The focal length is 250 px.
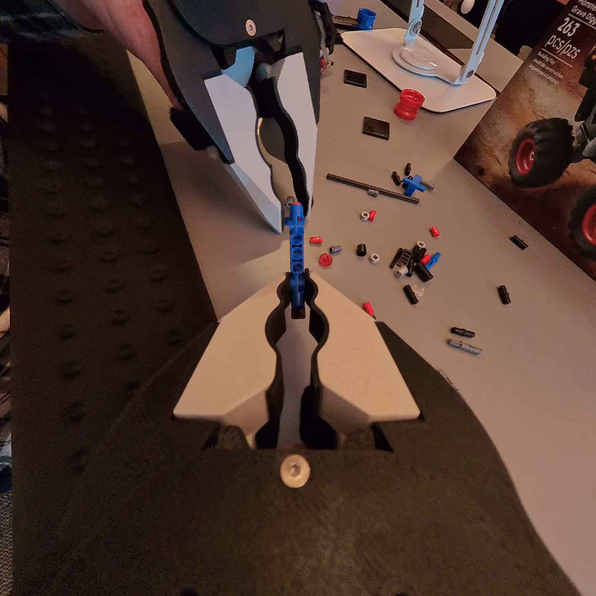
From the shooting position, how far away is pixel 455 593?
3.6 cm

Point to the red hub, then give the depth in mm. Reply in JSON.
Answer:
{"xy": [408, 105], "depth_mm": 305}

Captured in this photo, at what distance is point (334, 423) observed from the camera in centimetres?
7.5

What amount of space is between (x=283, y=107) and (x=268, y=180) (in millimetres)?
44

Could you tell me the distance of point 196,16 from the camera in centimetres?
11.7

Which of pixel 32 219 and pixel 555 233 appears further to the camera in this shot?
pixel 555 233

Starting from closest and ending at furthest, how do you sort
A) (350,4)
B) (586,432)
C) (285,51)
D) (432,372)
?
(432,372) < (285,51) < (586,432) < (350,4)

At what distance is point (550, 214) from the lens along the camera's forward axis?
24.4 centimetres

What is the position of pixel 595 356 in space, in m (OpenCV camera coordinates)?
(0.237, 0.047, 0.199)

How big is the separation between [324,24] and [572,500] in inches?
18.76

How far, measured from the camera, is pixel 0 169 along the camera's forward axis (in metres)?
0.173

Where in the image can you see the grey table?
[483,419]

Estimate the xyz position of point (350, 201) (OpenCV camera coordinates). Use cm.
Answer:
(5.0, -9.2, 23.9)

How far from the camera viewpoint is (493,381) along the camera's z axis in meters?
0.178

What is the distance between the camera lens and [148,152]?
0.207m

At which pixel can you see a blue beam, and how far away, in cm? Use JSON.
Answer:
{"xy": [296, 255], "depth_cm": 13.7}

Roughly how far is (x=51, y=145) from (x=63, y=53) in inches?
5.36

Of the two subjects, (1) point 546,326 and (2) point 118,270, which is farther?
(1) point 546,326

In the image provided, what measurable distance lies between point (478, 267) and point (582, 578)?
0.200 meters

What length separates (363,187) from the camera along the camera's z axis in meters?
0.247
